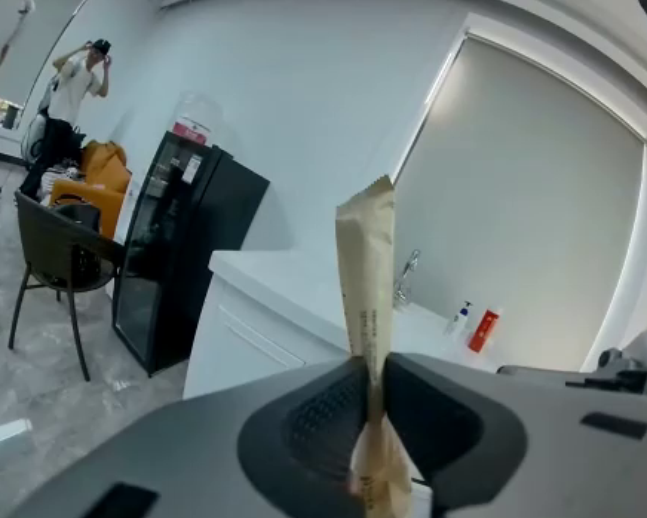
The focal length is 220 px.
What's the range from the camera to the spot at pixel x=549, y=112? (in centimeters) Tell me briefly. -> Its depth is about 78.2 cm.
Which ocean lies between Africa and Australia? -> The Indian Ocean lies between Africa and Australia.
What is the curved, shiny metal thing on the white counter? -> A faucet.
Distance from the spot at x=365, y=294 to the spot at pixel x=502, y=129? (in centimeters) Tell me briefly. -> Roughly 147.7 cm.
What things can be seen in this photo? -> There is a tan paper packet held in a gripper, a white counter with a faucet, a bottle and a red item, a black glass-fronted cabinet, a dark chair, an orange seat and a person in a white shirt.
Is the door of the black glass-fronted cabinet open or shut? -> The cabinet's glass door is shut.
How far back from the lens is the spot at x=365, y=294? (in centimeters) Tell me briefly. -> Approximately 10.3 cm.
